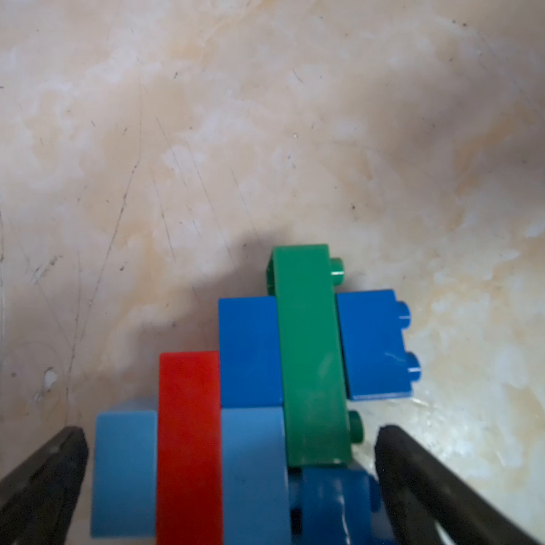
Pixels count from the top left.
Q1. If the red strip tows the green brick at pixel (303,275) behind it, which way is the pair heading in the image, right or left?
A. left
B. right
A1. A.

Q2. Is a right pan the correct fix for the red strip being off-centre?
A. yes
B. no
A2. B.

Q3. If the image is revealed gradually from the bottom up, which of the green brick at pixel (303,275) or the red strip appears first?
A. the green brick
B. the red strip
A3. B.

